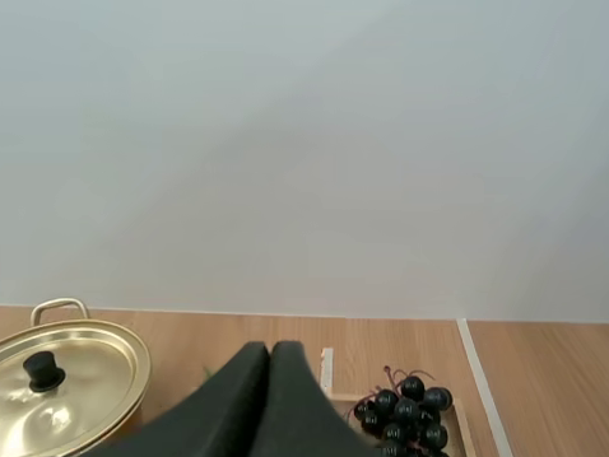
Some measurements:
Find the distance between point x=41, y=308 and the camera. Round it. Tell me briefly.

I'd estimate 20 in.

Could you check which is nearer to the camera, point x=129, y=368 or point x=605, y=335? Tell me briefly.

The nearer one is point x=129, y=368.

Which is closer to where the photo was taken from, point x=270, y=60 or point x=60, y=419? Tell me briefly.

Point x=60, y=419 is nearer.

